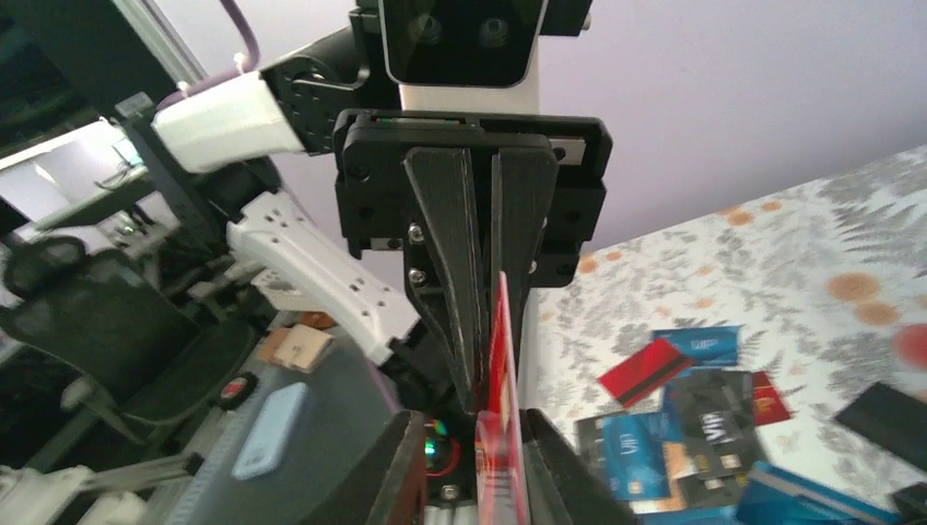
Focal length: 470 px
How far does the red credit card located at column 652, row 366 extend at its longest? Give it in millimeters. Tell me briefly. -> It measures roughly 83 millimetres.
